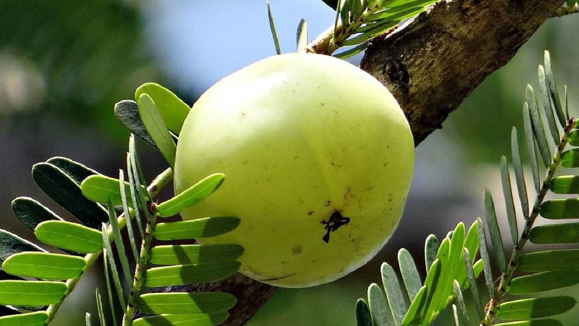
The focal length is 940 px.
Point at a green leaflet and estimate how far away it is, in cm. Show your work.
Location: (186, 302)
Endpoints: (138, 303), (237, 299)
Size in pixels = sqrt((237 - 138)^2 + (303 - 299)^2) = 99 px
True size: about 1.2 cm
Distance from the camera = focal length * true size / size in pixels = 940 * 1.2 / 99 = 11.4 cm
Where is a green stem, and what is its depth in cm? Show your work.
Location: (121, 224)
Endpoints: (46, 323), (170, 169)
Size in pixels = sqrt((170 - 46)^2 + (323 - 169)^2) = 198 px
True size: about 2.7 cm
Distance from the camera = focal length * true size / size in pixels = 940 * 2.7 / 198 = 12.8 cm
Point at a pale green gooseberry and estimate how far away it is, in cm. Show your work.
Location: (300, 166)
Endpoints: (220, 81), (378, 250)
Size in pixels = sqrt((378 - 220)^2 + (250 - 81)^2) = 231 px
True size: about 2.8 cm
Distance from the camera = focal length * true size / size in pixels = 940 * 2.8 / 231 = 11.4 cm
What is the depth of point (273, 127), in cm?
11.1
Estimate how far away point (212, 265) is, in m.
0.115
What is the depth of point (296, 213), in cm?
11.1
